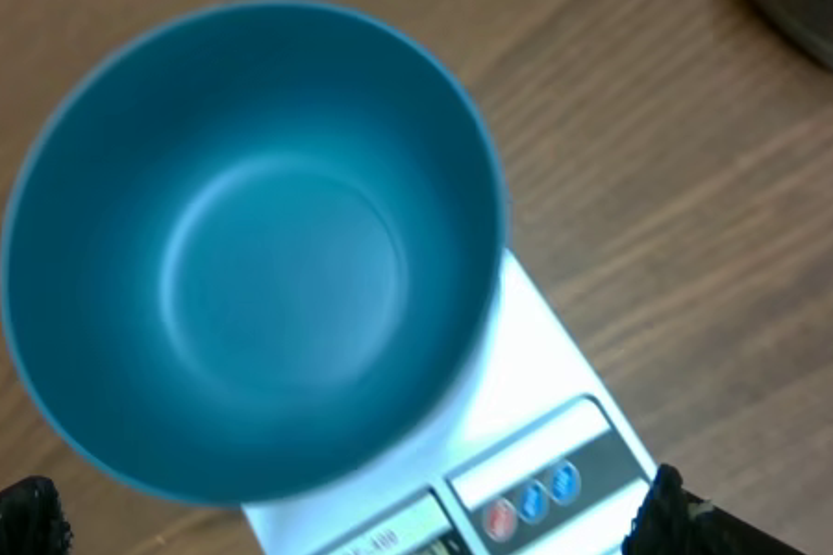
> With respect to the gripper, is the blue bowl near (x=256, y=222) located on the left or on the right?
left
> What's the gripper-frame vertical offset between the gripper's line and the white scale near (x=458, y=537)? (Unit: mm)
116 down
> How far should you strafe to line up with the white scale? (Unit: mm)
39 to the right
> How far must I push the gripper forward so the fingertips line up with the white scale? (Unit: mm) Leave out the unit.
101
